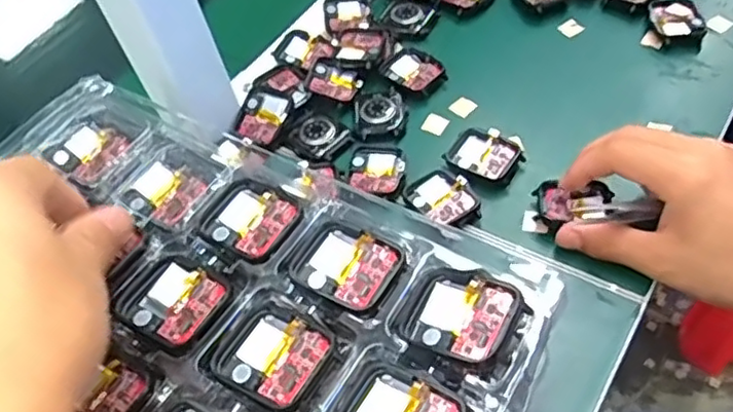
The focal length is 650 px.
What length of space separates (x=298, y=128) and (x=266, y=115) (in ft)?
0.08

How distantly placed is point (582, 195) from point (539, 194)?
2.6 centimetres

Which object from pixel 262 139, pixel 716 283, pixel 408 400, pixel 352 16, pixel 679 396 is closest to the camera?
pixel 408 400

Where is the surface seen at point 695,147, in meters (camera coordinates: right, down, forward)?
(0.175, -0.031, 0.341)

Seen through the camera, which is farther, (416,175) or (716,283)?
(416,175)

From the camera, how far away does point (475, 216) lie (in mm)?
399

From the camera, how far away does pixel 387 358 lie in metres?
0.24

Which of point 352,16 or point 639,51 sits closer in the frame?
point 639,51

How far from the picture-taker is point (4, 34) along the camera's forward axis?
2.341ft

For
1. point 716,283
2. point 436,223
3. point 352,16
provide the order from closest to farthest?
point 716,283
point 436,223
point 352,16

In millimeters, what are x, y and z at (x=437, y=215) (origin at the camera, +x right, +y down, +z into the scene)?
(44, 6, 400)

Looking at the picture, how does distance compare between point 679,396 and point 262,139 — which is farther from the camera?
point 679,396

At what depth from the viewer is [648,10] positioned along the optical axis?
49.4 centimetres

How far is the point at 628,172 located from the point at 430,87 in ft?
0.56

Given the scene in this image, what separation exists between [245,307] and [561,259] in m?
0.20

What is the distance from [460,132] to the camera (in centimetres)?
44.5

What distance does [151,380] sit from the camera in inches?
9.99

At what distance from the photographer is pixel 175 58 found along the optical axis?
0.41 meters

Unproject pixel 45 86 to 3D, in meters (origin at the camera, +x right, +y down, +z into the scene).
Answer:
(-0.362, -0.134, 0.773)

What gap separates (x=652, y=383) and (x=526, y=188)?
2.575ft

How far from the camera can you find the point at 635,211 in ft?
1.16

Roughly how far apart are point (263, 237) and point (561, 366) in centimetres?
16.9

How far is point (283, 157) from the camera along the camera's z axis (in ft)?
1.48
